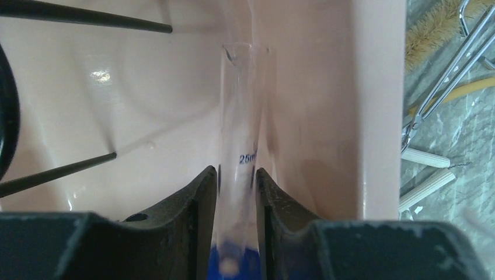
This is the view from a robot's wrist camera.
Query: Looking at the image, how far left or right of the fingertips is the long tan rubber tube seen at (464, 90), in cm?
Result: About 18.8 cm to the right, I think.
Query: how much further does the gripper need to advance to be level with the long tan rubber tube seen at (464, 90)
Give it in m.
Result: 0.086 m or so.
